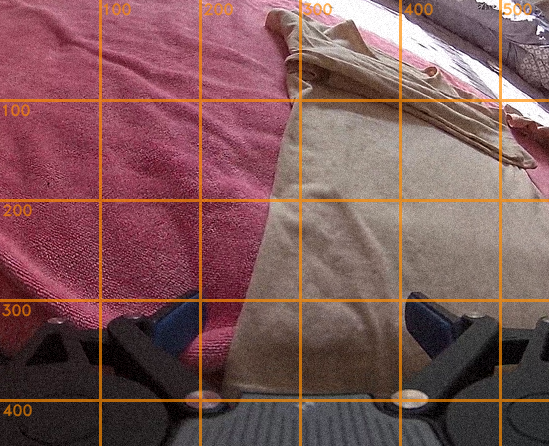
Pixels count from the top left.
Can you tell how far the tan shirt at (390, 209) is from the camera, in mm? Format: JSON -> {"estimate_mm": 225}
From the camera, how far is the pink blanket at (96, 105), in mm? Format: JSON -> {"estimate_mm": 196}
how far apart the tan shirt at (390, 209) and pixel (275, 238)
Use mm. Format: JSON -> {"estimate_mm": 93}
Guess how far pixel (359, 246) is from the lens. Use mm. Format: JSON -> {"estimate_mm": 193}
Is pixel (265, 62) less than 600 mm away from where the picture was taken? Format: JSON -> {"estimate": true}
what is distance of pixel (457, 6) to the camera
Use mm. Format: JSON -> {"estimate_mm": 898}
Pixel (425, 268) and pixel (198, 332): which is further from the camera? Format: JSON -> {"estimate": "pixel (425, 268)"}
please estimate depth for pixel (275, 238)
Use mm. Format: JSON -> {"estimate_mm": 175}
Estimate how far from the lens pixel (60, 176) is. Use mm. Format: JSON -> {"estimate_mm": 158}
